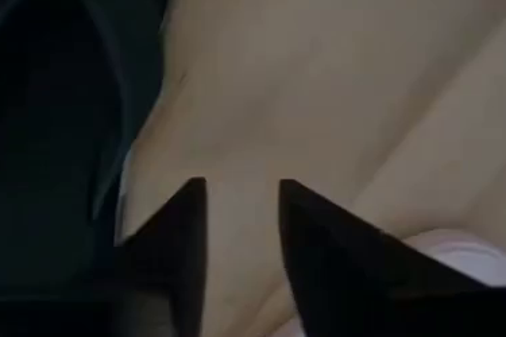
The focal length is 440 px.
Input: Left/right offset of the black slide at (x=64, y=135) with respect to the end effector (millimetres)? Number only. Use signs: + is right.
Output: -70
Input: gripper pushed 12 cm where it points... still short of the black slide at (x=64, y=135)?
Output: no
